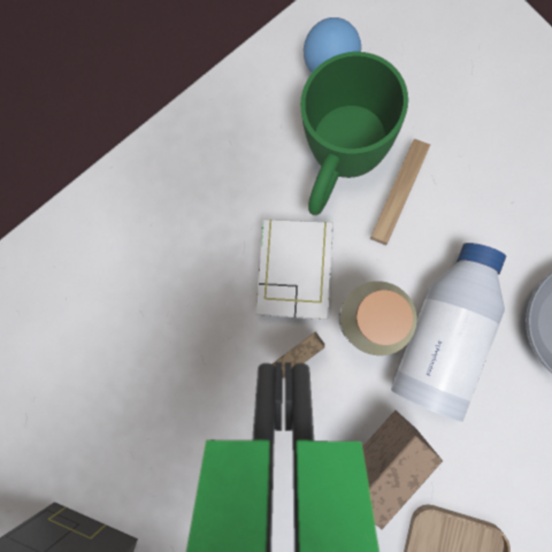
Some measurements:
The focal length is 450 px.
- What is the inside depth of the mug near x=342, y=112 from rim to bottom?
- Roughly 6 centimeters
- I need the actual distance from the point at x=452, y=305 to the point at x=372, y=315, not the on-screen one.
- Roughly 8 centimeters
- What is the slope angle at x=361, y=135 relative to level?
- Roughly 0°
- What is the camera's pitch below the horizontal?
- Roughly 81°
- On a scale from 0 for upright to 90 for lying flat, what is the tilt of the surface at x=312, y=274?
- Roughly 90°
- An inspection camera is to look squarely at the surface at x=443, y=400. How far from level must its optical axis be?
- Roughly 83°
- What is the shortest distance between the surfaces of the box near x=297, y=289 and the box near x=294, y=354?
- Roughly 1 centimeter
